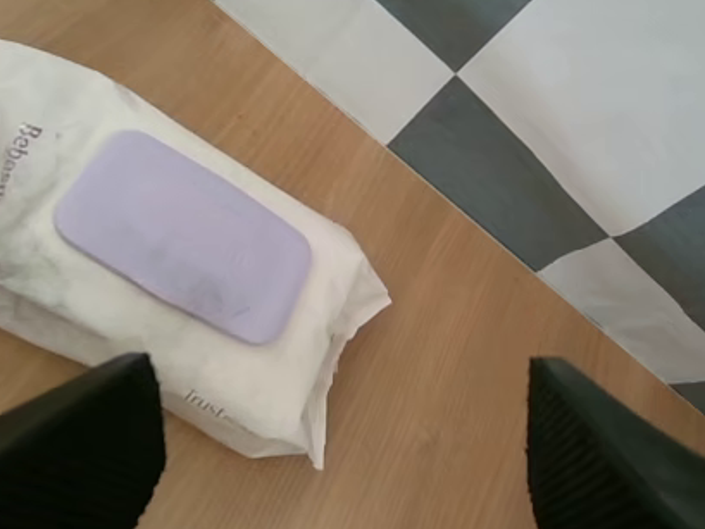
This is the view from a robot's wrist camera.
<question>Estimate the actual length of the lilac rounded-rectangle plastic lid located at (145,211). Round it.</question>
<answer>About 4 inches</answer>
